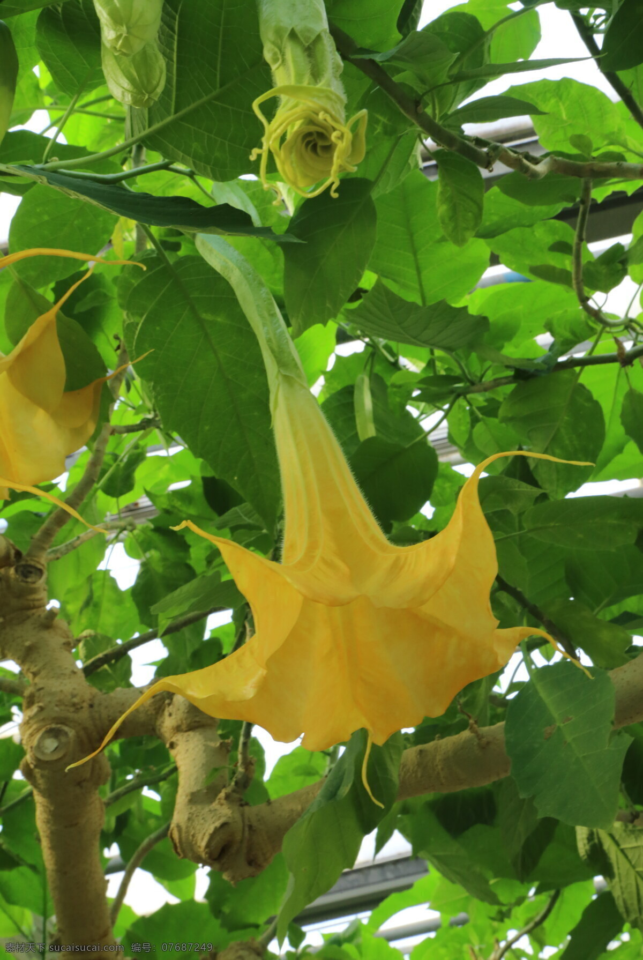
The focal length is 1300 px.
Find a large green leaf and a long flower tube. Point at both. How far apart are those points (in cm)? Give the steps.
Large green leaf: pixel (155, 207), depth ≈ 65.5 cm
Long flower tube: pixel (344, 587), depth ≈ 56.0 cm
Offset in the image plane ≈ 20.6 cm
Depth offset = 65.5 - 56.0 = 9.5 cm
Distance = √(offset in the image plane² + depth offset²) = √(20.6² + 9.5²) = 22.7 cm
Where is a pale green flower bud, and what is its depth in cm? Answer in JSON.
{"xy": [134, 75], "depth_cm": 63.5}
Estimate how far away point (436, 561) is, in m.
0.546
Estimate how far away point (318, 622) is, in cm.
59.0
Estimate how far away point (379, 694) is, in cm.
59.5
